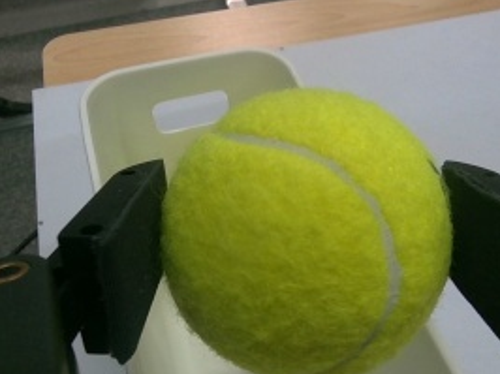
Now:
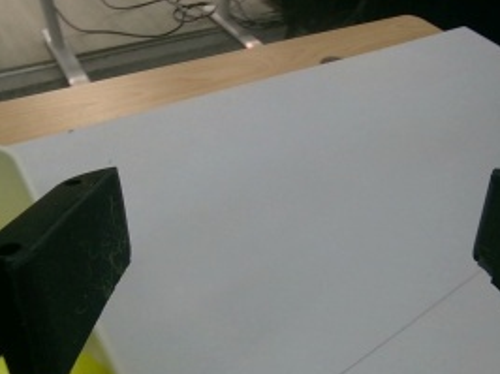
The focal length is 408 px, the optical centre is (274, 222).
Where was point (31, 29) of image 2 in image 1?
out of view
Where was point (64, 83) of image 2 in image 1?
[222, 3]
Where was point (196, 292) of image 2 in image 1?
hidden
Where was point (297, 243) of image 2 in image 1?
out of view
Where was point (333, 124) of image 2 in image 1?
out of view
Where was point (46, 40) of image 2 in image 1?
out of view
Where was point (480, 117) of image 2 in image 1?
out of view
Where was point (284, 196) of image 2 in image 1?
out of view
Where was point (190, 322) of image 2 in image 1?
hidden
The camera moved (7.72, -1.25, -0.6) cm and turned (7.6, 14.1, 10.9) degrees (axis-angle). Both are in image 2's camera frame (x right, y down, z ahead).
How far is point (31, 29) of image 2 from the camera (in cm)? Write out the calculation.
Match in image 1: out of view, so can't triangulate
Estimated depth ≈ 170.1 cm
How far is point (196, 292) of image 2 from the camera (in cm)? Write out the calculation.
Match in image 1: hidden, so can't triangulate
Estimated depth ≈ 25.9 cm
